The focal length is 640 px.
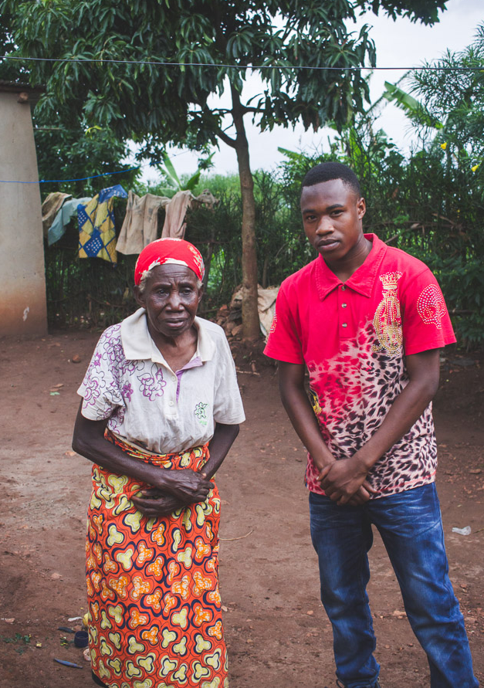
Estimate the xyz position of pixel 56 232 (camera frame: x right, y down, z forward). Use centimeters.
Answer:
(-306, -184, 1059)

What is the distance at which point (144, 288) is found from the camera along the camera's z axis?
2222mm

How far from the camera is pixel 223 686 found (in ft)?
7.25

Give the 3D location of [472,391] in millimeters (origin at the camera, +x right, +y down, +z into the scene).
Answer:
(2356, 482, 6550)

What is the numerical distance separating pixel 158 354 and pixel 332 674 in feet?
5.58

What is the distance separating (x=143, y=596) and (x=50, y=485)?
331cm

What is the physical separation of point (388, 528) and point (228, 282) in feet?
25.2

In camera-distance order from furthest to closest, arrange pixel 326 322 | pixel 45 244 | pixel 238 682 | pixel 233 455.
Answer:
pixel 45 244 → pixel 233 455 → pixel 238 682 → pixel 326 322

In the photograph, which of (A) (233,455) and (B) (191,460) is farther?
(A) (233,455)

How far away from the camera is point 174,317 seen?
2157mm

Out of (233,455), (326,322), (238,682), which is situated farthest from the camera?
(233,455)

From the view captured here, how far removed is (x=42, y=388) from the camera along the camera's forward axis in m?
8.24

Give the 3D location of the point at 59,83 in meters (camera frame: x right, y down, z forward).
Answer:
(-2.16, -3.08, 7.58)

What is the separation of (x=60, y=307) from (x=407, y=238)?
647 cm

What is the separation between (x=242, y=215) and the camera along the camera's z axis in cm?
885

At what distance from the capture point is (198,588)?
2195 millimetres

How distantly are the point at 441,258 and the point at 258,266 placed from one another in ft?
10.2

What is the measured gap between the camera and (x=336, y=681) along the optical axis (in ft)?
8.10

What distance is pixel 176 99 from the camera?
7.78 meters

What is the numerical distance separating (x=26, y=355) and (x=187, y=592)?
788 cm

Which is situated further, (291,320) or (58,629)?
(58,629)

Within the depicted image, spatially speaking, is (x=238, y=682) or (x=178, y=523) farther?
(x=238, y=682)

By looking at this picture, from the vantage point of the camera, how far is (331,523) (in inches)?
87.4
